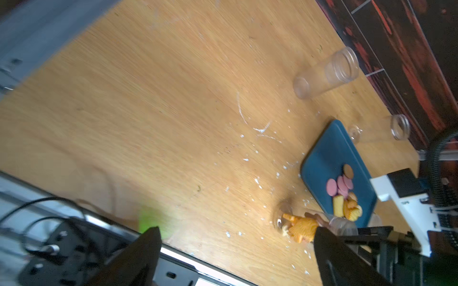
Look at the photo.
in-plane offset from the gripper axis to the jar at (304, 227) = right by 12 cm; down by 16 cm
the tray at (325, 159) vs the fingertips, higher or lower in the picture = higher
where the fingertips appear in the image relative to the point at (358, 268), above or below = above
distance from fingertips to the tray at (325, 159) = 42 cm
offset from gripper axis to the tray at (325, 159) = right by 25 cm; down by 14 cm
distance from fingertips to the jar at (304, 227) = 23 cm
